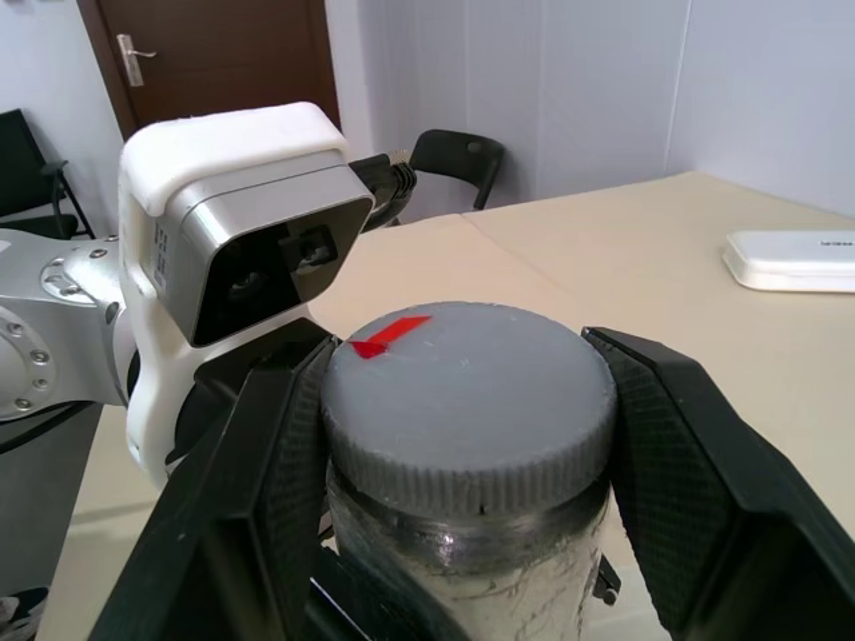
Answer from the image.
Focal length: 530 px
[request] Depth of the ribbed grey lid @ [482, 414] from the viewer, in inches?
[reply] 3.1 inches
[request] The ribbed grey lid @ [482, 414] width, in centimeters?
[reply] 4.4 centimeters
